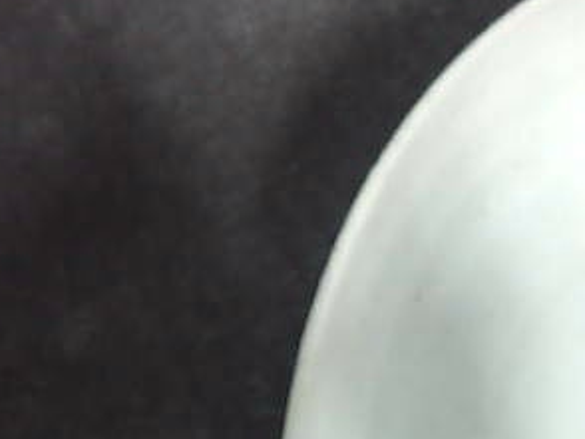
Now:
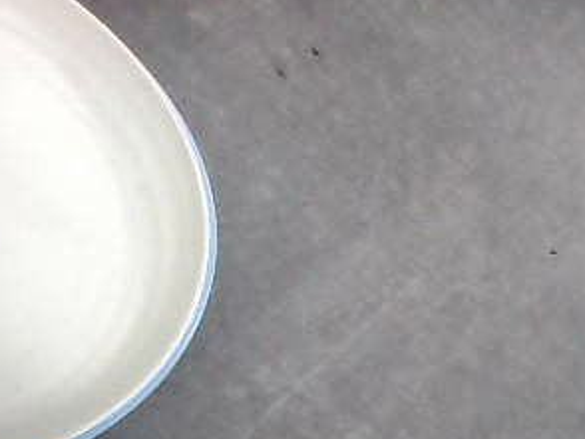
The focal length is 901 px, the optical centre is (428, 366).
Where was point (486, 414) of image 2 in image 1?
out of view
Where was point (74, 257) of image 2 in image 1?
out of view
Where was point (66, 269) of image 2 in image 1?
out of view
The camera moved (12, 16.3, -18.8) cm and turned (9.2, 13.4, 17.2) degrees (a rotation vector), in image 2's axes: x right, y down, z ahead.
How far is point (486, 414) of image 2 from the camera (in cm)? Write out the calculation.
Match in image 1: out of view, so can't triangulate
Depth by eye ≈ 39.5 cm
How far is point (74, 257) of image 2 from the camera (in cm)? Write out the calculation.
Match in image 1: out of view, so can't triangulate
Depth by eye ≈ 31.5 cm
